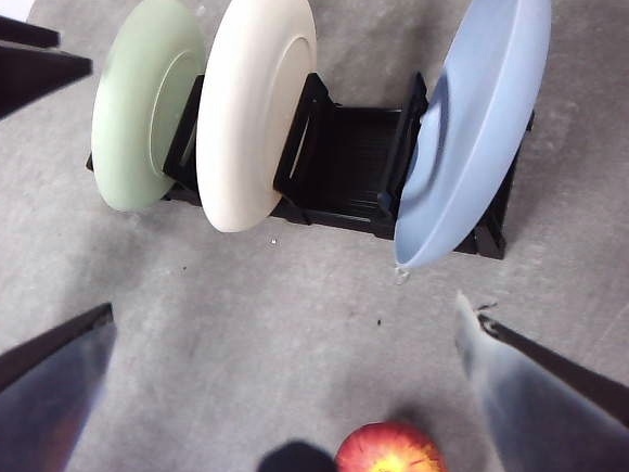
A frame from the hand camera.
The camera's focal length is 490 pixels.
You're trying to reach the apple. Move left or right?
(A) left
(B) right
B
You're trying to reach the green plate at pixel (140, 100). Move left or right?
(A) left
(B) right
A
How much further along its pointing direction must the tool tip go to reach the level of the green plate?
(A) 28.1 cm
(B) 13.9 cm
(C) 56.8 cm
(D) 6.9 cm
A
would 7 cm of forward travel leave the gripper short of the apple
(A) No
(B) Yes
B
